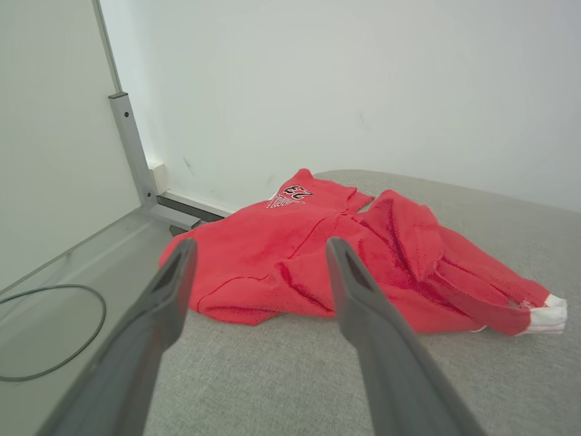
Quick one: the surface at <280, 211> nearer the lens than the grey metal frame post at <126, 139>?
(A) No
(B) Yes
B

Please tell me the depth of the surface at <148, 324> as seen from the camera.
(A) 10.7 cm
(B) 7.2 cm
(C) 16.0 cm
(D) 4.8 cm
B

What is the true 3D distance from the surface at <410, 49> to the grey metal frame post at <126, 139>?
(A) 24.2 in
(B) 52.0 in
A

